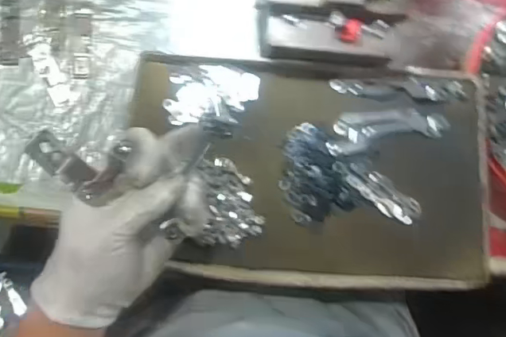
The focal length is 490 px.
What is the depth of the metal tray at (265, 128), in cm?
43.2
